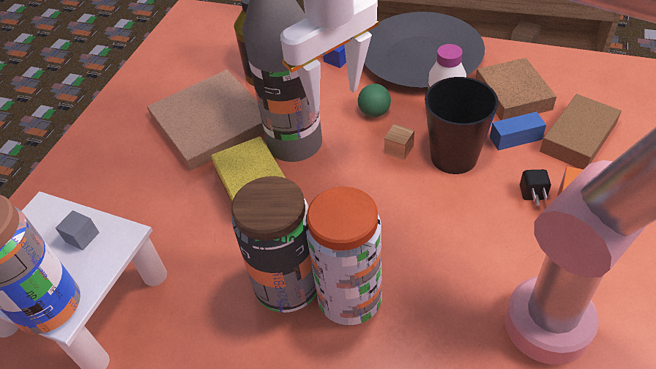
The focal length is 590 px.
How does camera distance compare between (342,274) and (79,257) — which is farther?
(79,257)

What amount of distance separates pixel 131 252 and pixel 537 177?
46.2 centimetres

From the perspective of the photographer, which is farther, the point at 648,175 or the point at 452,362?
the point at 452,362

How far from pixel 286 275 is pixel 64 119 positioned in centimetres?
196.5

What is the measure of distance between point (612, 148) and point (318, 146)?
378 millimetres

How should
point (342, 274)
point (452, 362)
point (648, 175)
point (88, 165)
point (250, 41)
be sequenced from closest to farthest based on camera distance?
point (648, 175) < point (342, 274) < point (452, 362) < point (250, 41) < point (88, 165)

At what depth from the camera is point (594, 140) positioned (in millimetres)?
732

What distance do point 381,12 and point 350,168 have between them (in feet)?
5.180

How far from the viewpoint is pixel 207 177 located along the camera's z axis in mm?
776

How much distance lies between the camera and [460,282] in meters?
0.646

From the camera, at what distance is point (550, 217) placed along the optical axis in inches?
17.71

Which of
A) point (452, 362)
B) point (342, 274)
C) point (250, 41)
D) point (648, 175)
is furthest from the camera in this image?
point (250, 41)

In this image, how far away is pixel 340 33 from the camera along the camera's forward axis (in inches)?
22.19

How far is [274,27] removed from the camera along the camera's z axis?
63.3cm

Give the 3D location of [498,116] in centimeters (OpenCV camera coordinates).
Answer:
(23.3, -9.2, 80.5)

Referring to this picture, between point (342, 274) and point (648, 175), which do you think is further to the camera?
point (342, 274)

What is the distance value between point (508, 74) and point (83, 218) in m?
0.581

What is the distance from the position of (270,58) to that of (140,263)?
0.265m

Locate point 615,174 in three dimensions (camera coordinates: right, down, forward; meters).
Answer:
(0.197, -0.007, 0.404)

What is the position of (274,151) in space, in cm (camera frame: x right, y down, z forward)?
(-7.0, -4.3, 78.0)

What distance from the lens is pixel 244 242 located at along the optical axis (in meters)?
0.547

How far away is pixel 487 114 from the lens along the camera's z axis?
2.351 feet

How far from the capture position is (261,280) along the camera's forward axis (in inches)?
23.16
